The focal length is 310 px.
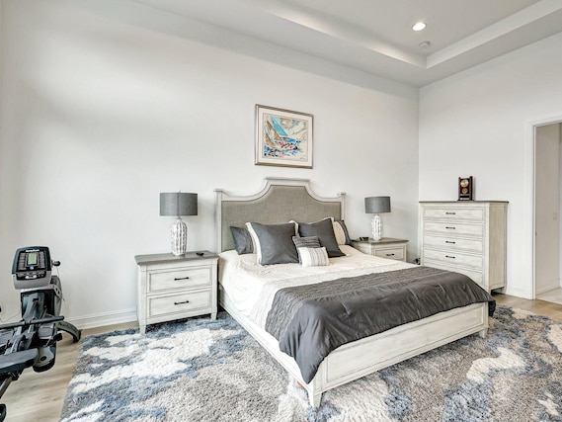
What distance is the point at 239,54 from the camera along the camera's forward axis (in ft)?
12.3

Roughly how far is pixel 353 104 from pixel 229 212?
2.54 m

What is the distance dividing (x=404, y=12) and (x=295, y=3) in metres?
1.26

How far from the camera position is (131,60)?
10.7ft

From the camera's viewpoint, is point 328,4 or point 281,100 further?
point 281,100

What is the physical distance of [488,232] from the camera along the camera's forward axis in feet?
12.6

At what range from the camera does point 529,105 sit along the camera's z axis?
12.6ft

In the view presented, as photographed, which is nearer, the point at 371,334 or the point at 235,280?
the point at 371,334

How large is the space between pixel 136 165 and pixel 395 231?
3.93 metres

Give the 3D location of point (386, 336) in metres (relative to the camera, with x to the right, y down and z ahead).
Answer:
(0.71, 0.85, 2.06)

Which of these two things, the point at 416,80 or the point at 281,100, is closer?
the point at 281,100

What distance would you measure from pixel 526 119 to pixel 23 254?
551cm

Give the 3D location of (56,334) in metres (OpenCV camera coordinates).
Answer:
(-1.51, 0.83, 2.14)

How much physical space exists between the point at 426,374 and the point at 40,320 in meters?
2.63

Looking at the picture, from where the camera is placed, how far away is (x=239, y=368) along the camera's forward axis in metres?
2.25

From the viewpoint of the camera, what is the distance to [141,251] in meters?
3.29

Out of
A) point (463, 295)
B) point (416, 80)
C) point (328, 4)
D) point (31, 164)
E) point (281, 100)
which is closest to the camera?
point (463, 295)

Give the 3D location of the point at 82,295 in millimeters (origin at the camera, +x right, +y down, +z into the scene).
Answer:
(-1918, 823, 3069)

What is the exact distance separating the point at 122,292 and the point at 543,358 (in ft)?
12.3

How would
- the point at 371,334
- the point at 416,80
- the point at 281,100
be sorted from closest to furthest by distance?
1. the point at 371,334
2. the point at 281,100
3. the point at 416,80

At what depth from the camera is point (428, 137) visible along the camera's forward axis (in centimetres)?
518

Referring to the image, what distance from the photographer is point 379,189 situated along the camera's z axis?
490 cm

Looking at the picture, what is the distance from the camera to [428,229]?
4.56 m
